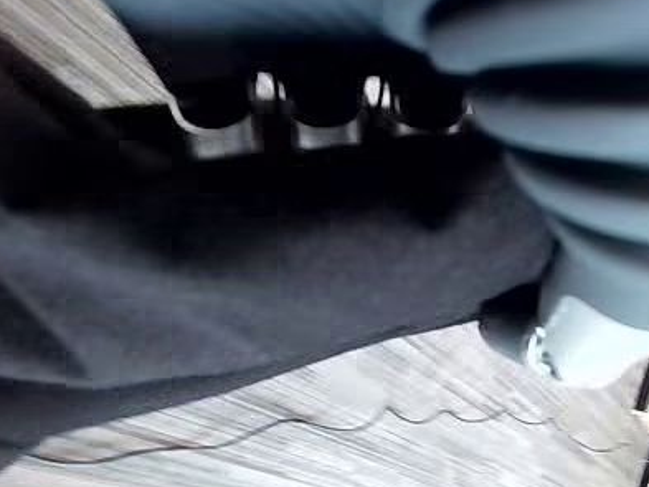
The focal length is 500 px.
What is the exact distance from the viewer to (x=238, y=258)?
88mm

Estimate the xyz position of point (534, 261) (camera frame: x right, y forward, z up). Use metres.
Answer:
(0.039, 0.089, -0.003)

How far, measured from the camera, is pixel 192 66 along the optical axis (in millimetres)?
92

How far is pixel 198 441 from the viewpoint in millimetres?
728

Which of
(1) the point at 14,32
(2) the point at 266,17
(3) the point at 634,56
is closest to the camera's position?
(3) the point at 634,56

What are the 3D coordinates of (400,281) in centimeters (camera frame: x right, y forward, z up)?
(1.4, 9.0, -0.7)

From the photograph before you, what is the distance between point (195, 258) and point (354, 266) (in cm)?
2.7

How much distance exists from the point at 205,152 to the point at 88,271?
0.03 meters

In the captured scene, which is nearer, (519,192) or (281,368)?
(519,192)

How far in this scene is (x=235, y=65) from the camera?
0.300ft

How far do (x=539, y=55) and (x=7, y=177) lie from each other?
83mm

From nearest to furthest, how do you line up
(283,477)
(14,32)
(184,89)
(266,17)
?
(266,17)
(184,89)
(14,32)
(283,477)

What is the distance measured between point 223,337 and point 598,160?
7.0 centimetres

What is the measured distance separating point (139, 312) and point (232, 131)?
3.8cm

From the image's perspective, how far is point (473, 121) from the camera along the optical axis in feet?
0.30

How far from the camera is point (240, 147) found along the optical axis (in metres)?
0.10

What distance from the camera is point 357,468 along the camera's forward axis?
2.999 feet

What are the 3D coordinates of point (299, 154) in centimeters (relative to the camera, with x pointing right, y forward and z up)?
(-0.4, 9.9, 1.7)

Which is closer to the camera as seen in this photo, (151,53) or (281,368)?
(151,53)

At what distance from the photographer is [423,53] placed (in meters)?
0.08

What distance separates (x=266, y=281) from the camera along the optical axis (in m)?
0.09
